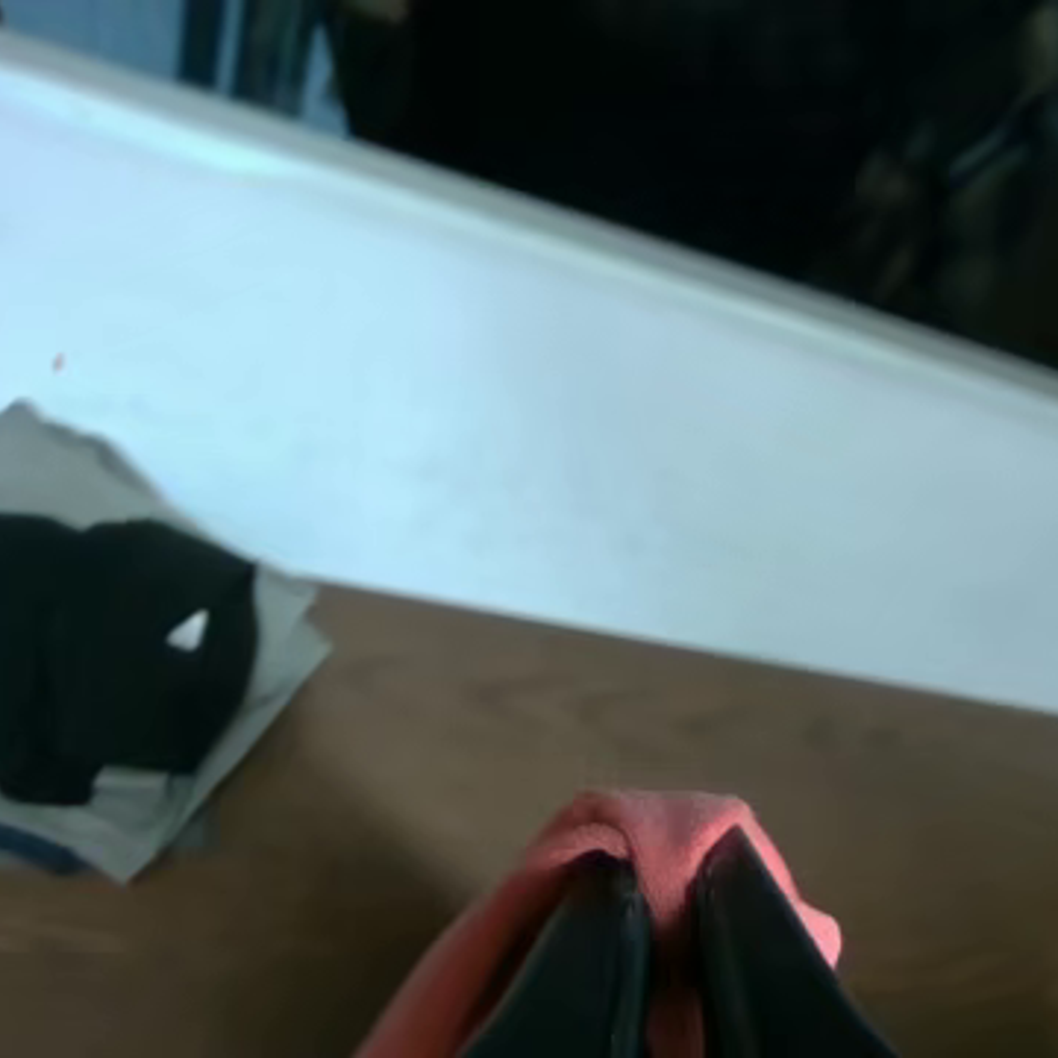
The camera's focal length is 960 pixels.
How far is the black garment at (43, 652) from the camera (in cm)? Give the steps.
Actual span ≈ 16.5 cm
Endpoints: (11, 798), (70, 531)
Span in the image = √((70 − 11)² + (798 − 531)²) = 273 px
Distance from the camera = focal length × actual span ÷ span in the image = 960 × 16.5 ÷ 273 = 58.0 cm
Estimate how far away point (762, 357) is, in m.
0.767
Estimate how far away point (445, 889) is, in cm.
68.5
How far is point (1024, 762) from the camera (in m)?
1.031
